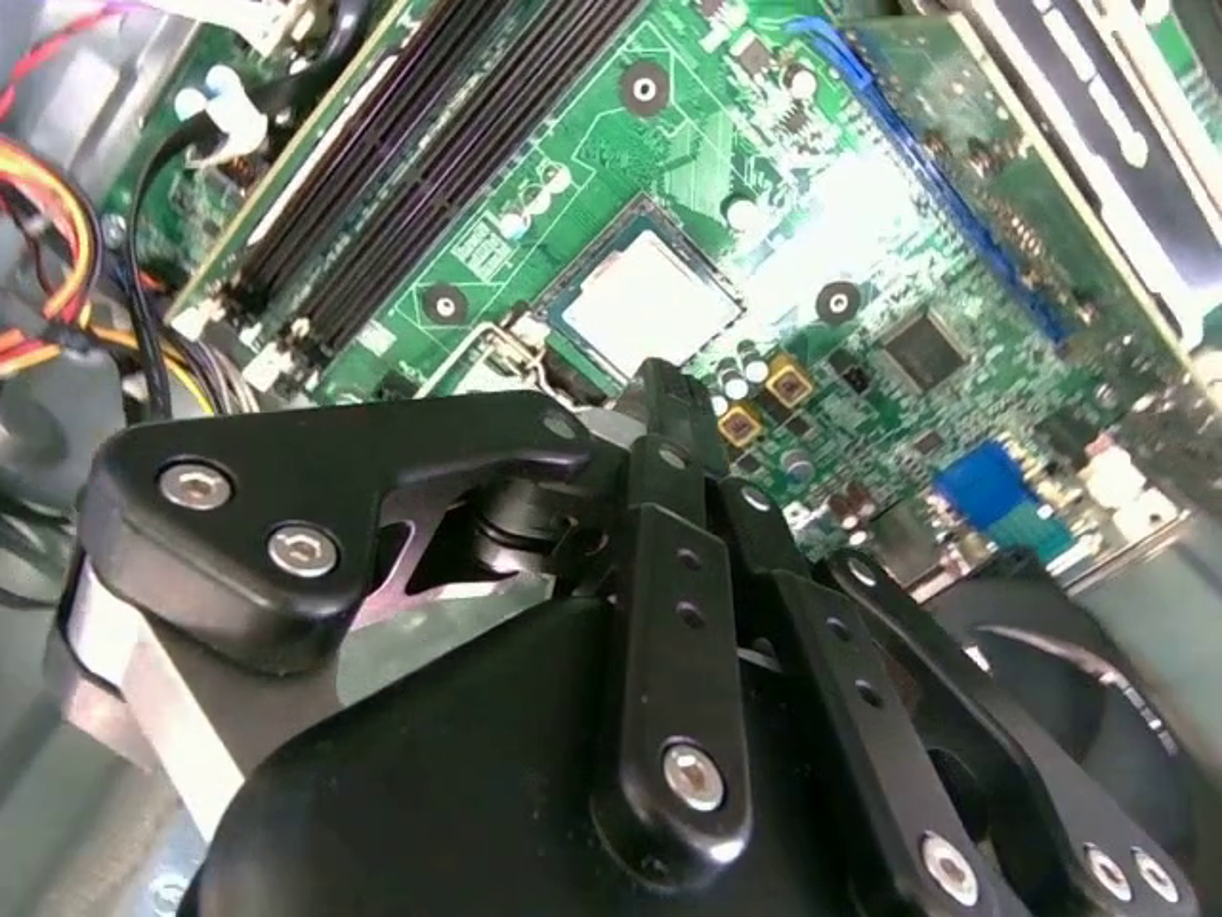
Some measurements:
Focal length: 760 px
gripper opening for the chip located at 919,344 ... 16 millimeters.
